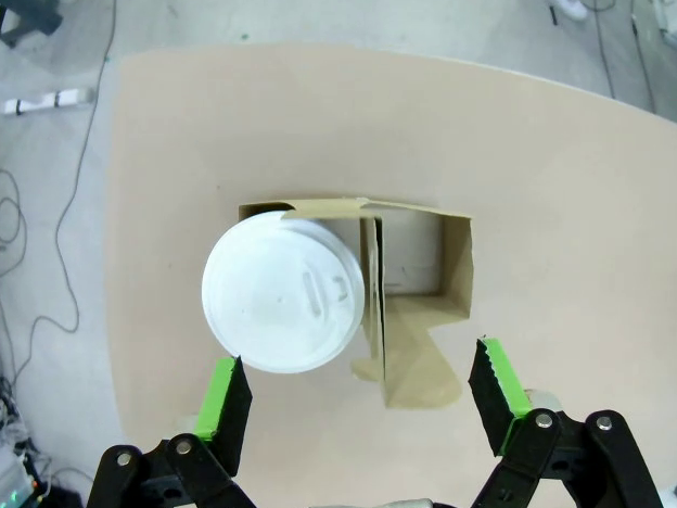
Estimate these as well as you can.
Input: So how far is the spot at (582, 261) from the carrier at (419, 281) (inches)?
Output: 7.8 in
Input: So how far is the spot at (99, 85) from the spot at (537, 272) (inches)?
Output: 61.0 in
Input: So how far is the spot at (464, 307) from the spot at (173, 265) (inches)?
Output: 11.3 in
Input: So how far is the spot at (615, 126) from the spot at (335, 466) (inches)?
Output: 20.7 in
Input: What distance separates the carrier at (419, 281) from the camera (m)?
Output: 0.389 m
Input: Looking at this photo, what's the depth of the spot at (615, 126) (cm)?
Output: 37.8 cm
